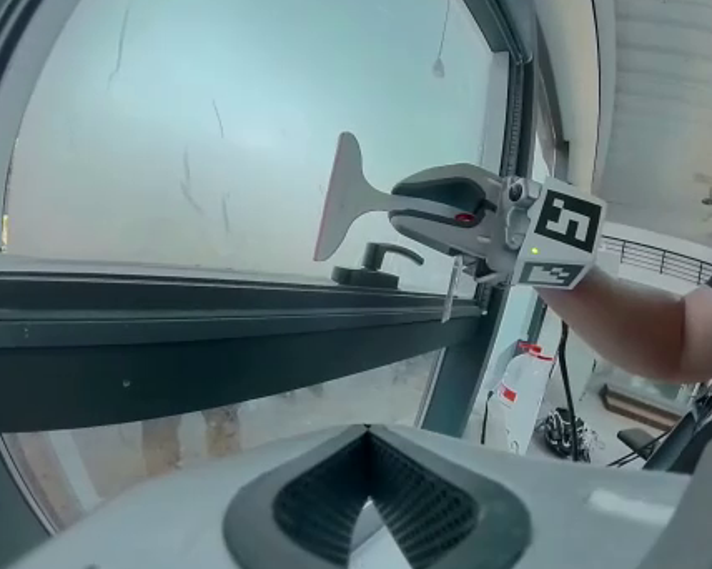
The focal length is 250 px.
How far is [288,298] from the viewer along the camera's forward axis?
0.736 feet

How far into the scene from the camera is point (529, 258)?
180mm

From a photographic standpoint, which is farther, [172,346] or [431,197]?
[431,197]

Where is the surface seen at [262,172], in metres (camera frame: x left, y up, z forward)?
(0.096, 0.116, 0.239)

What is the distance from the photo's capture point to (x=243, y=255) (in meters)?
0.245

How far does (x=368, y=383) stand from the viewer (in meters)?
0.476

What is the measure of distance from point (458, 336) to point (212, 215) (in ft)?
1.711

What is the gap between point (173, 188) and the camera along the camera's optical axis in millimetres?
189

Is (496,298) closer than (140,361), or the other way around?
(140,361)

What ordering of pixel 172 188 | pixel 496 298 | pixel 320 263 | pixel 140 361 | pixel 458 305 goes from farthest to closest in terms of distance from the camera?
pixel 496 298, pixel 458 305, pixel 320 263, pixel 172 188, pixel 140 361

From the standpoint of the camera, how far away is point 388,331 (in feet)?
1.093

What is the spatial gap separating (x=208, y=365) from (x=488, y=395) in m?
0.914

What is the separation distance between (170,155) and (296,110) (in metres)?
0.141

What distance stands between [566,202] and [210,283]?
297mm

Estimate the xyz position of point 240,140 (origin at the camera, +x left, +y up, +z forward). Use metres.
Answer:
(0.113, 0.141, 0.217)

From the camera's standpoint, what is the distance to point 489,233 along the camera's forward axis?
0.225 metres

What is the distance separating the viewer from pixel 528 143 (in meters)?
0.547

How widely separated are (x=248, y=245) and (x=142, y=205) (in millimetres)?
106

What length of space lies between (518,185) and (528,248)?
65mm

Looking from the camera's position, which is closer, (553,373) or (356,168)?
(356,168)

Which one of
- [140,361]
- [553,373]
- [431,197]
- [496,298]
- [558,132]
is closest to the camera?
[140,361]

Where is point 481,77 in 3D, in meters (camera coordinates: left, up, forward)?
(-0.327, 0.557, 0.521)

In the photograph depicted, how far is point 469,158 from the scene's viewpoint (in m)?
0.546
